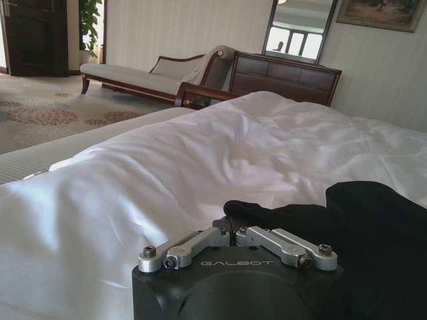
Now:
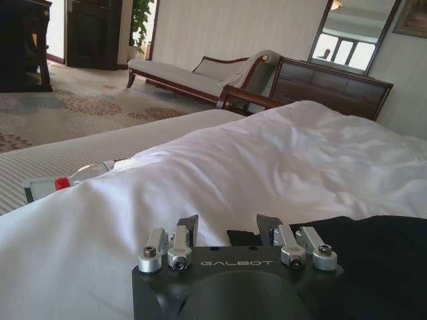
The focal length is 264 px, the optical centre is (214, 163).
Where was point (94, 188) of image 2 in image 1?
[12, 190]
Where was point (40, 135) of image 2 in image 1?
out of view
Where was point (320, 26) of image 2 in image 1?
[270, 20]
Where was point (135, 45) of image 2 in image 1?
[87, 48]
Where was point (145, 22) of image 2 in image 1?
[94, 24]
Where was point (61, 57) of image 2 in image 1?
[4, 66]
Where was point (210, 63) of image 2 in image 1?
[166, 63]
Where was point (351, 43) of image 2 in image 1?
[302, 35]
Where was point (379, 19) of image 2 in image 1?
[324, 10]
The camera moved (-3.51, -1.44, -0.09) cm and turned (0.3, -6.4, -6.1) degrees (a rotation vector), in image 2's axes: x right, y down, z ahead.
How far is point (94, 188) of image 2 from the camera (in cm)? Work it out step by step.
Match in image 1: (12, 190)
Lens distortion: small
Without the rotation = (12, 190) rotated by (-0.3, 6.4, 6.1) degrees = (54, 171)
Shift in x = 54 - 94 = -40 px
Pixels from centre = 54 - 214 = -160 px
Depth = (focal length * move right - pixels from centre * move ahead) / shift = (264 * (-3.51) - (-160) * (-0.09)) / (-40) = (-926.64 - 14.4) / (-40) = -941.04 / (-40) = 23.5 cm
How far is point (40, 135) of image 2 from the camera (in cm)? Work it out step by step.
Match in image 1: out of view, so can't triangulate
Estimated depth: about 168.4 cm
